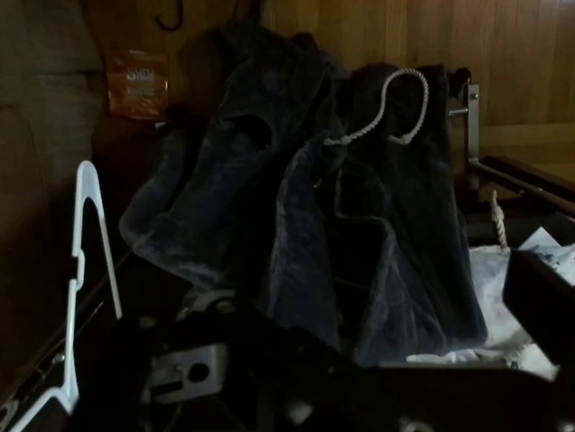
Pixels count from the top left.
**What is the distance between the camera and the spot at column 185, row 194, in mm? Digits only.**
544

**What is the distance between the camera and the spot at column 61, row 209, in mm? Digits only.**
888

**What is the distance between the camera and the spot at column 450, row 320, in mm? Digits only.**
498

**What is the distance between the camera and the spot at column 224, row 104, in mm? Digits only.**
834

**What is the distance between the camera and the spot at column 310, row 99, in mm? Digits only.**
964

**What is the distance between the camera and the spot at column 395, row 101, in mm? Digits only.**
972

